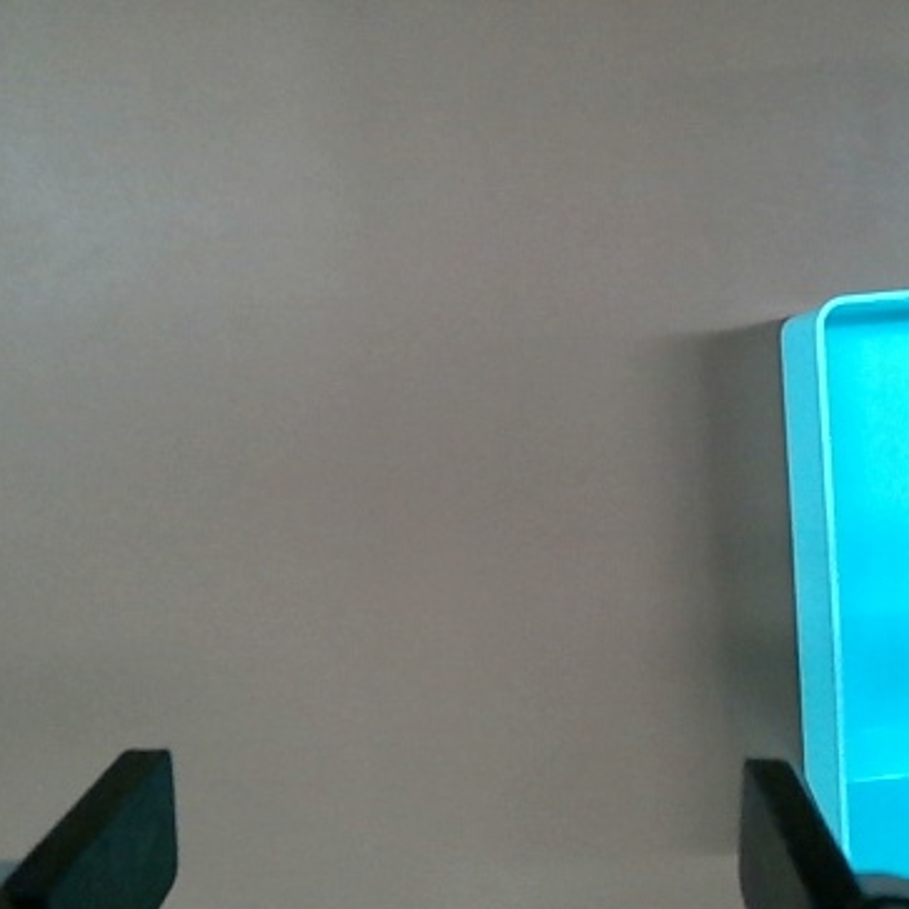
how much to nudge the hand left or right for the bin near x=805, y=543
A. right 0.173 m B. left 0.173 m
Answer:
A. right 0.173 m
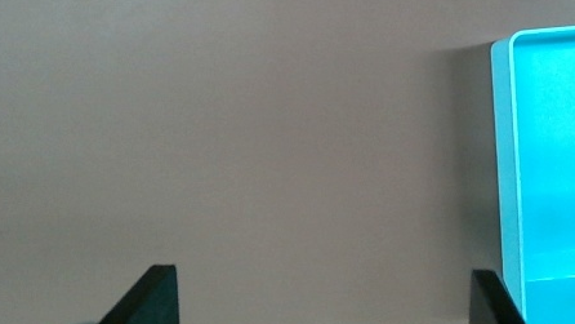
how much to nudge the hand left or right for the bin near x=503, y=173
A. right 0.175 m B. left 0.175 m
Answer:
A. right 0.175 m
